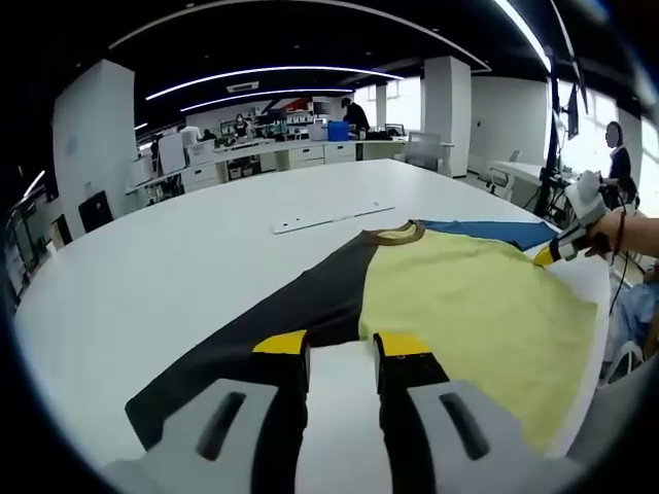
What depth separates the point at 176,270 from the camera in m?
0.32

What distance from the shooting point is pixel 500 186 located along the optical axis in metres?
2.27

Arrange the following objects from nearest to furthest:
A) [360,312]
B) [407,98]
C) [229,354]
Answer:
[229,354], [360,312], [407,98]

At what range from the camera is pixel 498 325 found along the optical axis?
201mm

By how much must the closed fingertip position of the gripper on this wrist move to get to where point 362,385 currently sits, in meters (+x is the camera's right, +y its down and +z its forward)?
(0.024, 0.082, 0.045)

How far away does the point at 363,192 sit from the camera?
0.63m

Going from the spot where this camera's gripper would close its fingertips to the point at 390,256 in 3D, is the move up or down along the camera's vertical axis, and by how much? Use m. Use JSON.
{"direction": "up", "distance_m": 0.028}

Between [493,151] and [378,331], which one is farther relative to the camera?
[493,151]

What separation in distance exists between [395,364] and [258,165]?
4928 millimetres

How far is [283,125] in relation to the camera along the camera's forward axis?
4899mm

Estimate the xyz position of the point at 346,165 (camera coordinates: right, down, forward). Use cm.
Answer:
(3.4, -37.0, 99.2)

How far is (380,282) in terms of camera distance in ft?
0.94

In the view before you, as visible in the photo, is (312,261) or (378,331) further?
(312,261)

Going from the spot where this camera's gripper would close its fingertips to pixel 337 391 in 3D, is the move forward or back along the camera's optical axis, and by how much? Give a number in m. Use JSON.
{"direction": "forward", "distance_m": 0.041}

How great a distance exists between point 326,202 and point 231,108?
269.29 inches

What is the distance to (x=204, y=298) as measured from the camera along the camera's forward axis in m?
0.27

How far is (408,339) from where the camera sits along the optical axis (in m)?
0.09

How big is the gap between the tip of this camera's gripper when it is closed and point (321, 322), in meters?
0.12

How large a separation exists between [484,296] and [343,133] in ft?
8.37

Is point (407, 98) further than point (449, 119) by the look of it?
Yes

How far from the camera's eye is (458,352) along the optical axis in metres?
0.18

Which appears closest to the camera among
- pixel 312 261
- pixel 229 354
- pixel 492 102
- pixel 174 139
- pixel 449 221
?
pixel 229 354

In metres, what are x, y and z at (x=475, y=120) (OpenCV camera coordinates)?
(3.124, -2.806, 3.696)

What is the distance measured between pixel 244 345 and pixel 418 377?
0.20 m

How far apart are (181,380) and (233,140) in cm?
556.0

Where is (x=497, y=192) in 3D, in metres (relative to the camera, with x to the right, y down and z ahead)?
(2.151, -0.677, 2.323)

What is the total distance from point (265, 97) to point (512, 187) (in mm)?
6729
